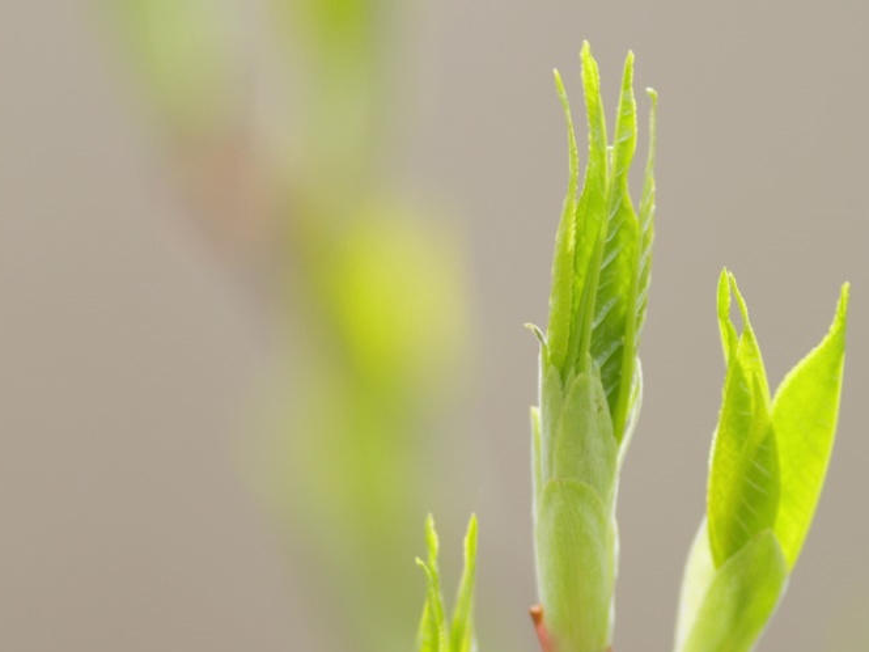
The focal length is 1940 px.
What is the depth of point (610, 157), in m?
0.111
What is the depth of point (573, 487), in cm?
11.5
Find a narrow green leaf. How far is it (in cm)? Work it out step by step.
Pixel: (619, 262)
Edge pixels: (615, 436), (630, 54)
Span in the image = sqrt((630 - 615)^2 + (436 - 54)^2) = 382 px
Physical span: about 2.2 cm
Distance = focal length * physical span / span in the image = 1940 * 2.2 / 382 = 11.2 cm
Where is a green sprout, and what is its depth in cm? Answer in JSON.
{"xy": [589, 402], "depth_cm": 11.2}
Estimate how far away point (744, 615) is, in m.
0.119
